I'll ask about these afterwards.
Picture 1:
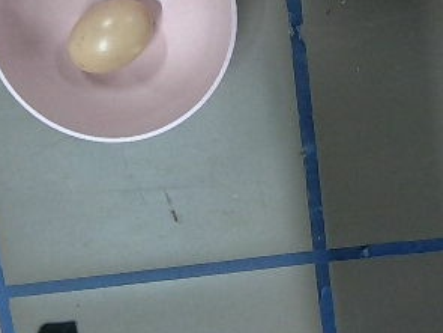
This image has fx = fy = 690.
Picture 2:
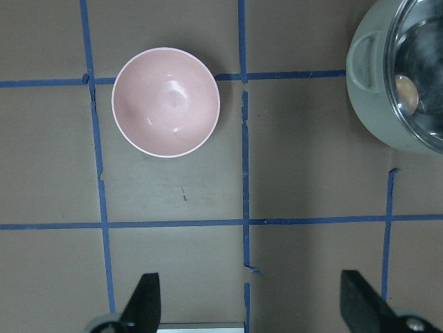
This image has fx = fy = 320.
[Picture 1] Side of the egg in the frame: left.
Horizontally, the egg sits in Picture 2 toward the right.
